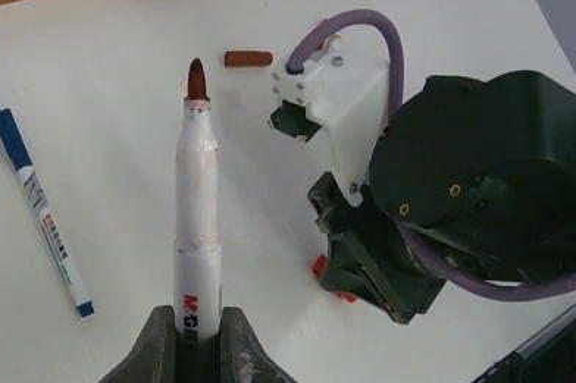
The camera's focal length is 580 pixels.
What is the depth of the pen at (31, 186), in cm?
35.5
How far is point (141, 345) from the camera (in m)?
0.114
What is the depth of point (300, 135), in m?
0.294
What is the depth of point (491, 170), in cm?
18.8
